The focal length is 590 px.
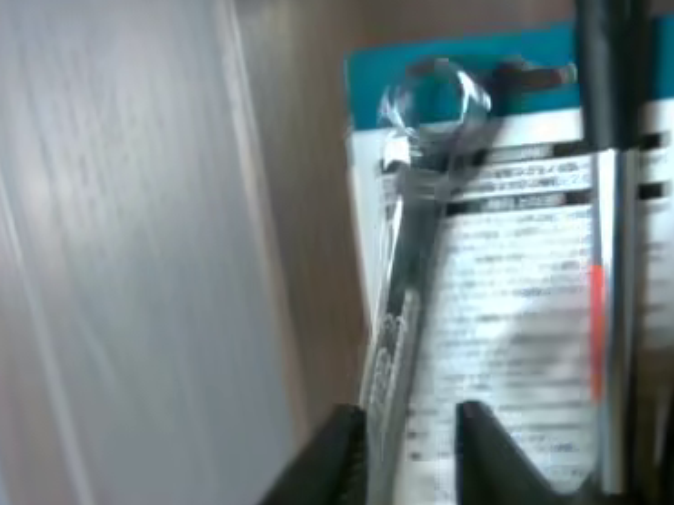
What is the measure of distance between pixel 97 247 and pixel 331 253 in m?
0.070

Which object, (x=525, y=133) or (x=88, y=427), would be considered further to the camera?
(x=88, y=427)

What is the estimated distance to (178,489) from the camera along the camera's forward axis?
196 millimetres

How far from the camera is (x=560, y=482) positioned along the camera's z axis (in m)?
0.144

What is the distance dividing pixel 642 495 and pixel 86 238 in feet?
0.545

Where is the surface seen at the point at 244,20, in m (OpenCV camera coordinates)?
(-0.024, -0.062, 0.159)

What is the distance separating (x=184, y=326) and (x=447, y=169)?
0.096 m

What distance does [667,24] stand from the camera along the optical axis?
4.54 inches

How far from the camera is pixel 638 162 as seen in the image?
121 mm

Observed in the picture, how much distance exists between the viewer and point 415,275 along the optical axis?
13.8 centimetres

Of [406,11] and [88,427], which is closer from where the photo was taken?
[406,11]

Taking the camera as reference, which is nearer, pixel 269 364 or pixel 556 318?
pixel 556 318

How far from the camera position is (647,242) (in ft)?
0.420

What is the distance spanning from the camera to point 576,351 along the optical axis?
0.136m

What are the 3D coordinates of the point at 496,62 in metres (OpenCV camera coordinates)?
(0.035, -0.041, 0.124)

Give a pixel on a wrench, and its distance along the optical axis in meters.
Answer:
[406, 255], 0.137 meters

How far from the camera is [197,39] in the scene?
0.163 meters

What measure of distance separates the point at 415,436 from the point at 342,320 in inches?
1.59
